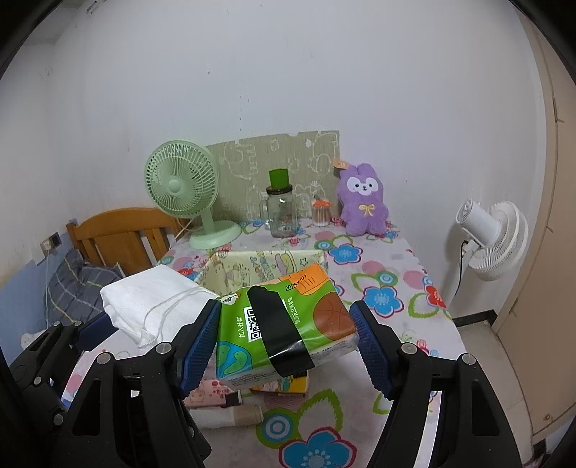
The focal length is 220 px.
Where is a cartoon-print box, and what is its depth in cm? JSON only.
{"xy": [229, 272], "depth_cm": 39.5}
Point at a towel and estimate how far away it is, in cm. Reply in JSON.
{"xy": [153, 302], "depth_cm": 11.5}
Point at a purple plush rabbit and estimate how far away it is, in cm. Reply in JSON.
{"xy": [360, 190], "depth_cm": 57.3}
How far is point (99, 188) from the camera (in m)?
0.75
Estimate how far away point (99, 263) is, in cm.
96.5
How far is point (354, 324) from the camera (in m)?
0.10
